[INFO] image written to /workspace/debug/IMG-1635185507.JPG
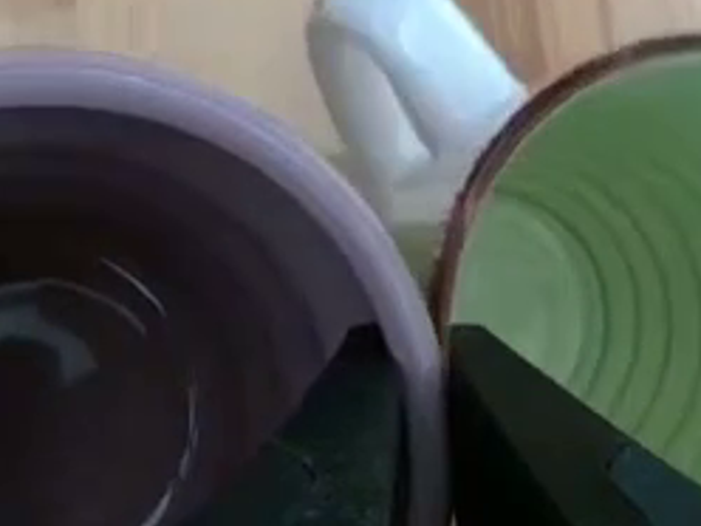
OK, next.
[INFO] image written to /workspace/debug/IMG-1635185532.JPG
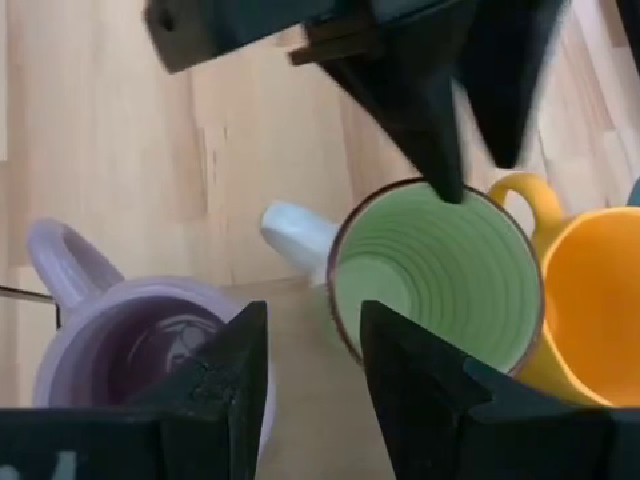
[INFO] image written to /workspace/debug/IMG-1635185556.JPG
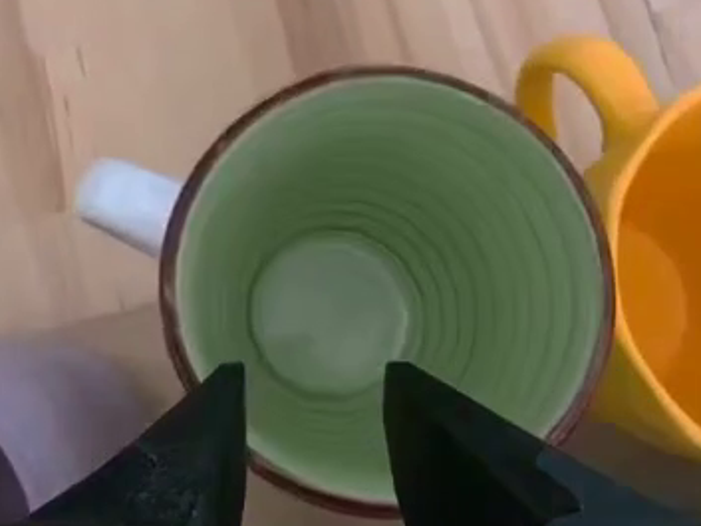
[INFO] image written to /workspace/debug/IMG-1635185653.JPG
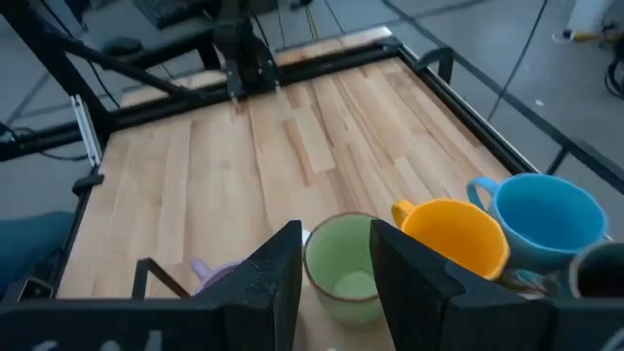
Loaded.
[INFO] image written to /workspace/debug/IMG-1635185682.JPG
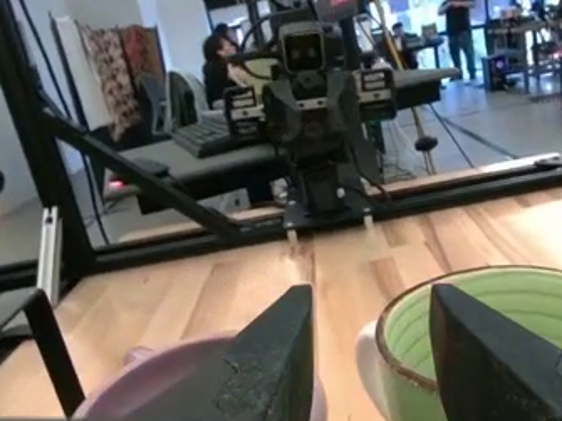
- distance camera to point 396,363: 6.8 inches
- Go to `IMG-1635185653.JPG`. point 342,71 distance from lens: 31.1 inches
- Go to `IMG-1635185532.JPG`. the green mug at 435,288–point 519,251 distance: 2.0 inches
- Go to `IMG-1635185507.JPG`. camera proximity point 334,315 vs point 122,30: point 334,315
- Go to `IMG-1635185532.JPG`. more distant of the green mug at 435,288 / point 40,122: point 40,122
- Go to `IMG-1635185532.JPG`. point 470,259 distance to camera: 8.0 inches
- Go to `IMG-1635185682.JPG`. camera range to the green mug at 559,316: 7.5 inches
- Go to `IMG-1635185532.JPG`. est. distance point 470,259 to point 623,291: 3.8 inches
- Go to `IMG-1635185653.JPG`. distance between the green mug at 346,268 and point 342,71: 22.1 inches
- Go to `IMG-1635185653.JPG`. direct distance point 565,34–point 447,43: 35.9 inches
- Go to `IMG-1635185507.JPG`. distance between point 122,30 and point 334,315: 6.8 inches
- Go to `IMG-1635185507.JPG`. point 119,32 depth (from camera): 10.1 inches
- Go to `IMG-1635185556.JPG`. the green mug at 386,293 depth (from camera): 7.3 inches
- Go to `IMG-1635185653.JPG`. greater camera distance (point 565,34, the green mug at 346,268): point 565,34
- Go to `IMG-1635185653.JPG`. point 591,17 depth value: 92.7 inches
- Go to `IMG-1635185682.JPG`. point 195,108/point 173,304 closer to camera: point 173,304
